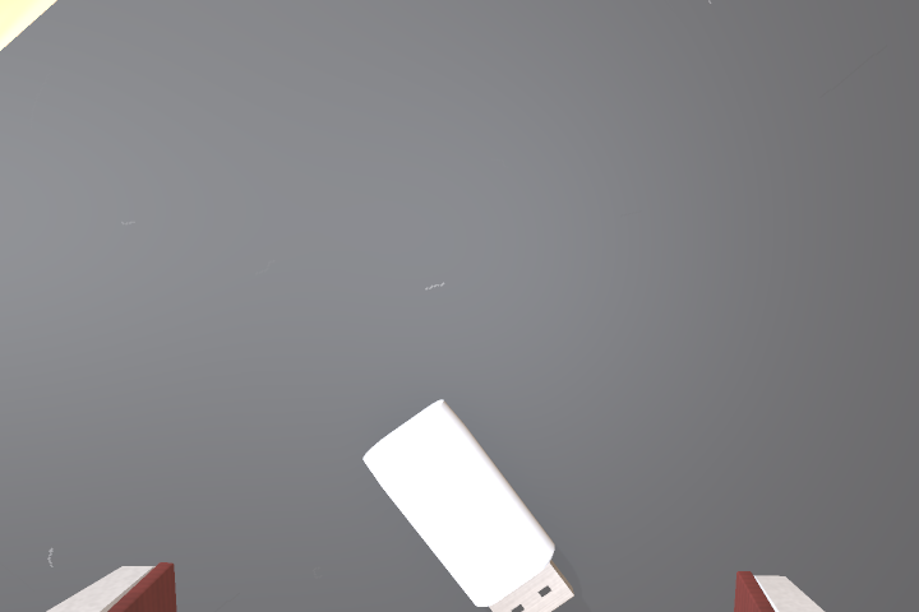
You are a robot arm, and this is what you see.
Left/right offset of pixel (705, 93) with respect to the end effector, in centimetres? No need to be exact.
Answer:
right by 4 centimetres
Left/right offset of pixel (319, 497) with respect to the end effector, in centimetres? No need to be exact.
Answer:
left by 3 centimetres
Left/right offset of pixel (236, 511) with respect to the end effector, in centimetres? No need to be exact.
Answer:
left by 4 centimetres
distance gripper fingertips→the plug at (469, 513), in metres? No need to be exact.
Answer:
0.02 metres
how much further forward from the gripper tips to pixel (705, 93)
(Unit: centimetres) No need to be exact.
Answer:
4 centimetres
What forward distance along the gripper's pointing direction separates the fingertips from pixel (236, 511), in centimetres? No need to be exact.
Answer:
3 centimetres
